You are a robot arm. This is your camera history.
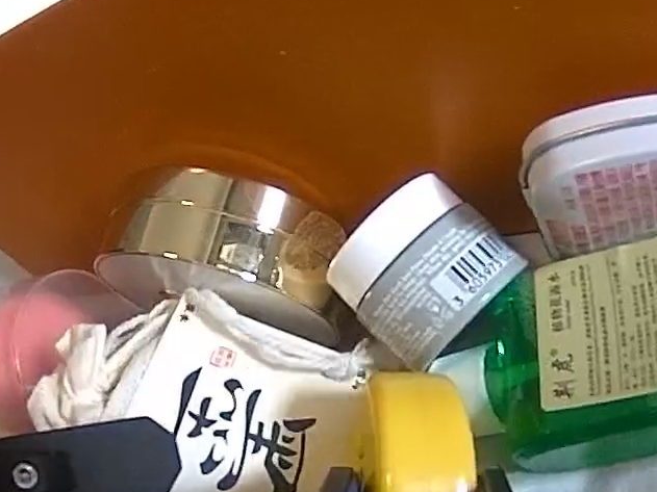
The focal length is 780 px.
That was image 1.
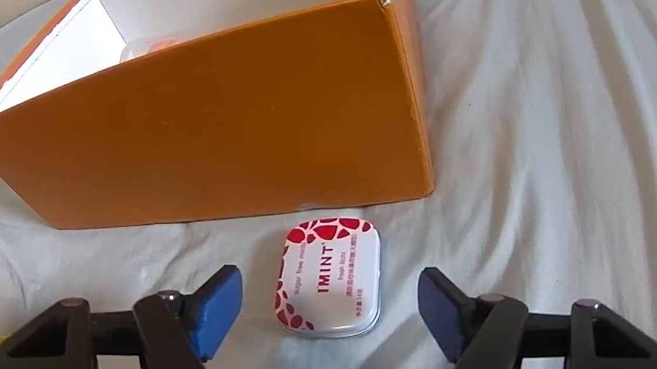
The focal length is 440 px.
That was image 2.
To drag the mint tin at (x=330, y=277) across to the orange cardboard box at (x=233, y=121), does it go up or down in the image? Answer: Up.
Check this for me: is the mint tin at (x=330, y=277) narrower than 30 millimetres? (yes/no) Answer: No.
